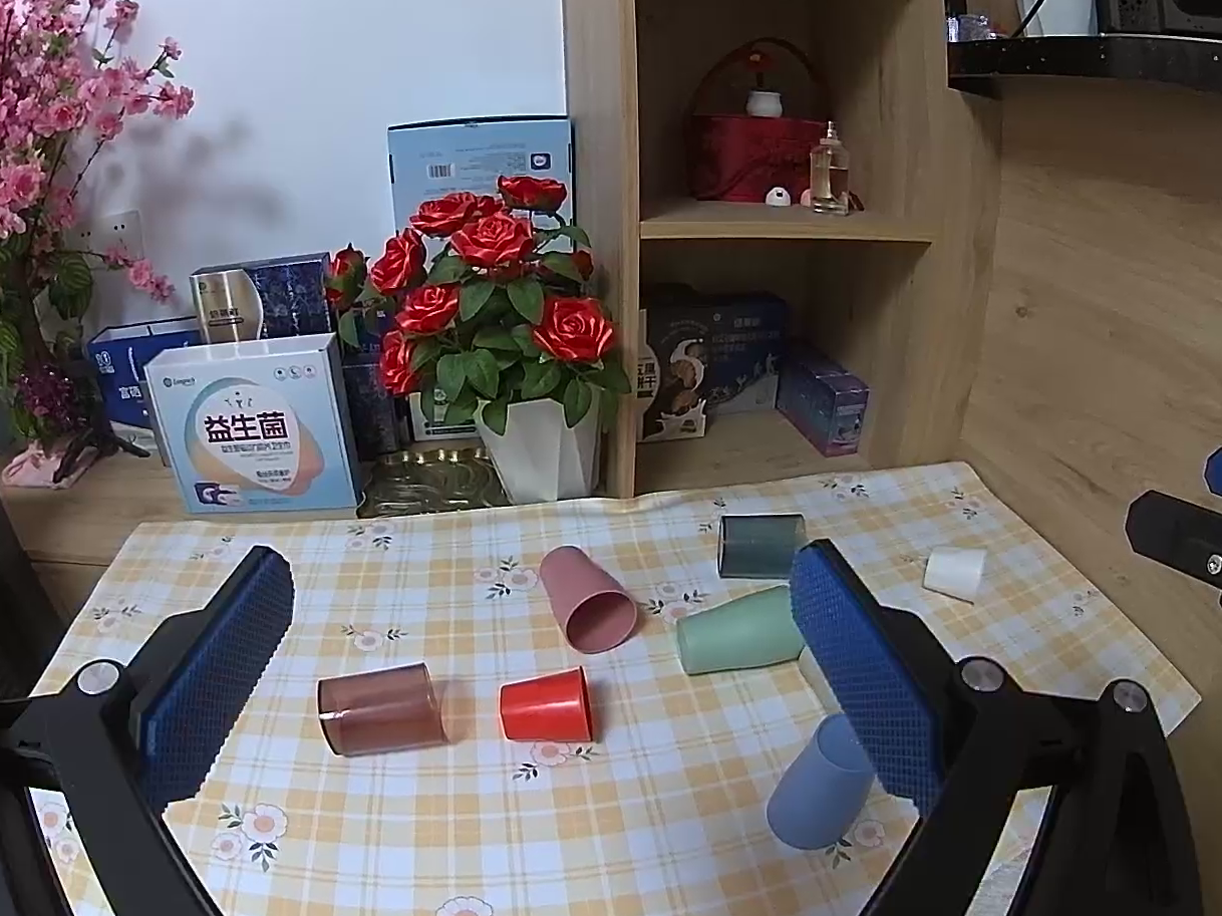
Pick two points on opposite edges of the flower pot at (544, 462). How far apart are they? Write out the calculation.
True span ≈ 13.6 cm
Edge pixels: (489, 455), (598, 446)
Span in the image = √((598 - 489)² + (455 - 446)²) = 109 px
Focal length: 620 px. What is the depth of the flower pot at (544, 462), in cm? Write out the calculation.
Distance from the camera = focal length × true span / span in the image = 620 × 13.6 / 109 = 77.4 cm
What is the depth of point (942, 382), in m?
0.754
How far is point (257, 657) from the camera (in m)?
0.091
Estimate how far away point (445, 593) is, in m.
0.627
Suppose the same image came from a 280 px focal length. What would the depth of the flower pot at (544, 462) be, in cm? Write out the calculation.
Distance from the camera = focal length × true span / span in the image = 280 × 13.6 / 109 = 34.9 cm
